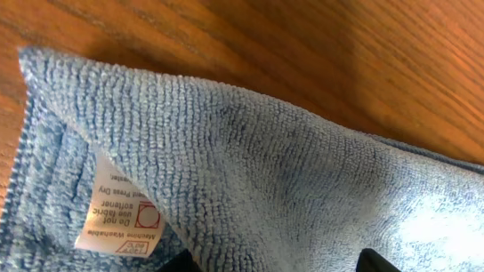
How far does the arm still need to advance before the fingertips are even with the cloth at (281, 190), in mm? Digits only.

21

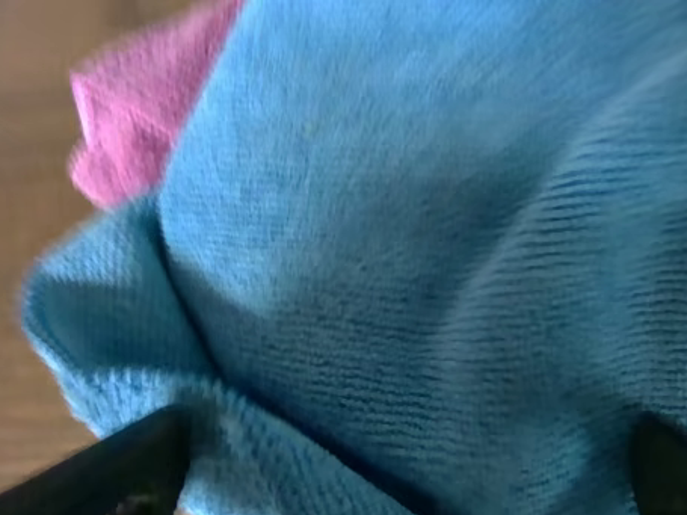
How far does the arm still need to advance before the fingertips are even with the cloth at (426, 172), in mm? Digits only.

29

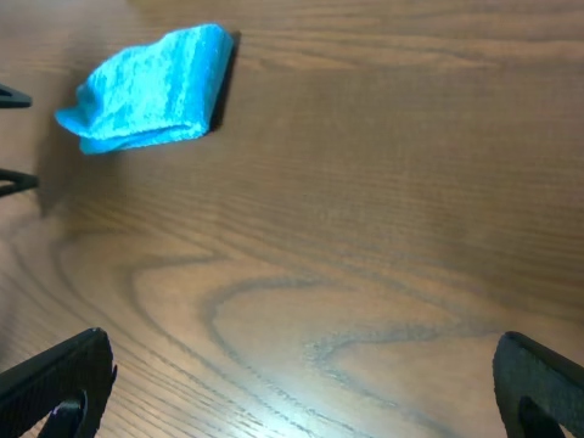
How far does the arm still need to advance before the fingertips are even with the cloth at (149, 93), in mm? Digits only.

308

